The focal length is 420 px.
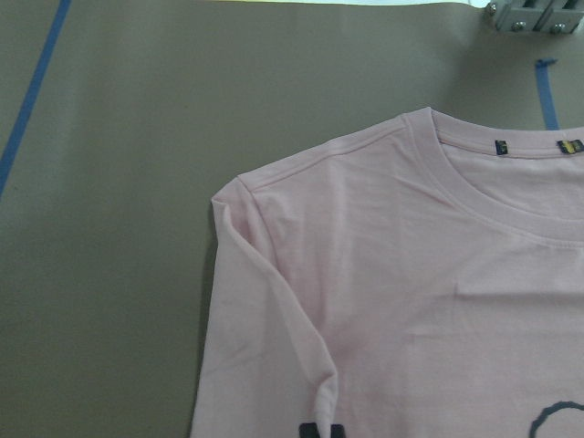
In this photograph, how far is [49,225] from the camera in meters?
0.283

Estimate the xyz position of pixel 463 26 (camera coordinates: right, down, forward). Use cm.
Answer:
(14.3, -16.4, 35.6)

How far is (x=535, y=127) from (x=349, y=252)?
0.577 ft

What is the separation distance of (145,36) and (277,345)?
0.273m

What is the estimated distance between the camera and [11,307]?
26.1cm

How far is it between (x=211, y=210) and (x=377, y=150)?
126mm

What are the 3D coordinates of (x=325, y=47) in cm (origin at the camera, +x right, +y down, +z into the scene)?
(2.7, -14.2, 34.6)

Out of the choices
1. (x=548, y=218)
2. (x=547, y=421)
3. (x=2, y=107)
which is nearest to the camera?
(x=547, y=421)

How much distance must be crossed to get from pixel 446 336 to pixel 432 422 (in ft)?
0.162

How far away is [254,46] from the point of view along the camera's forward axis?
347 millimetres

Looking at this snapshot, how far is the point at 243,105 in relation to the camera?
32.3 centimetres

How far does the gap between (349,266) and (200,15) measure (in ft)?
0.818

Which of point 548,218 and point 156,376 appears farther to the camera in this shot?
point 548,218

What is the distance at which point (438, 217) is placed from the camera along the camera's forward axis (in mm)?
286

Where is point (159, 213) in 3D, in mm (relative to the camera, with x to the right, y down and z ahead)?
(-90, -5, 287)

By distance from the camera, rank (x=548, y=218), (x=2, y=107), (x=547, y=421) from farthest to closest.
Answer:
(x=2, y=107), (x=548, y=218), (x=547, y=421)

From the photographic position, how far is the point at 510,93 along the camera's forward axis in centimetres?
32.9

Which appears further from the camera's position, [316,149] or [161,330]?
[316,149]

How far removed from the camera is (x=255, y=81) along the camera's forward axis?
0.332 m

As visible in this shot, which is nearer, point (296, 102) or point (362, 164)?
point (362, 164)

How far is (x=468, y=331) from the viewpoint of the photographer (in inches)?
10.10

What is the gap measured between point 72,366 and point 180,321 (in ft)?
0.216

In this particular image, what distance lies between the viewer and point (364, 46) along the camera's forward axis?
13.66 inches
